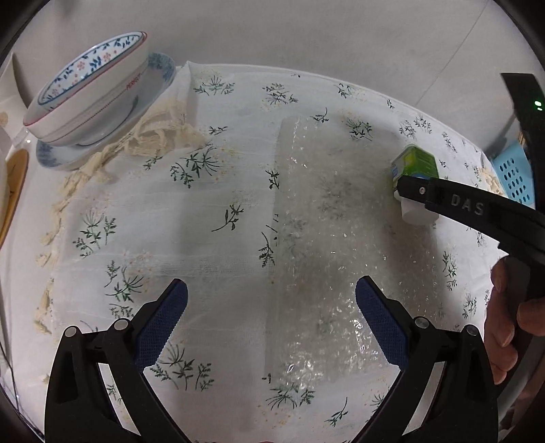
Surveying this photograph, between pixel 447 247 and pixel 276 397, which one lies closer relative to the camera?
pixel 276 397

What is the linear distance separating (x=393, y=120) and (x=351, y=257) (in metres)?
0.217

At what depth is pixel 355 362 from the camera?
0.419 ft

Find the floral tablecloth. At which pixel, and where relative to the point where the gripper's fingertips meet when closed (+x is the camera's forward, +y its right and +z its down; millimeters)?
[204, 211], offset (19, -49, -44)

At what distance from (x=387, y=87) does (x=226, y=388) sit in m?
0.411

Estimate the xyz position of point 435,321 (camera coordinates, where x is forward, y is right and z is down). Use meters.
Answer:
(0.146, 0.168, 0.099)

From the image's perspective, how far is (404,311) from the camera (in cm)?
7.2

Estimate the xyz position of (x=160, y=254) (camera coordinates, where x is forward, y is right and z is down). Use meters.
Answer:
(0.135, -0.079, 0.021)

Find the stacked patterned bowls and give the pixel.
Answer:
[89, 91]

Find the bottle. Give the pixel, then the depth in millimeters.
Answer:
[413, 167], 149 millimeters

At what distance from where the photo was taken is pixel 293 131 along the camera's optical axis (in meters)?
0.188

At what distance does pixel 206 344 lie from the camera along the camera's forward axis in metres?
0.120

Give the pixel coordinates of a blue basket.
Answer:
(514,173)

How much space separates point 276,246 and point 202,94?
0.608ft

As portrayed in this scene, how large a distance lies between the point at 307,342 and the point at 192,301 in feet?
0.278

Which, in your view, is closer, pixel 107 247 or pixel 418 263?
pixel 107 247

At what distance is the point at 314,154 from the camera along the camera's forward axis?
0.599ft

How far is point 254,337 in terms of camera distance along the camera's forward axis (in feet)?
0.415

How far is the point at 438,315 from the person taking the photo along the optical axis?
14.9 centimetres

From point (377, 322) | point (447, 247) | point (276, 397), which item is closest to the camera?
point (377, 322)

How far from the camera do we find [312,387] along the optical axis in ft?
0.387
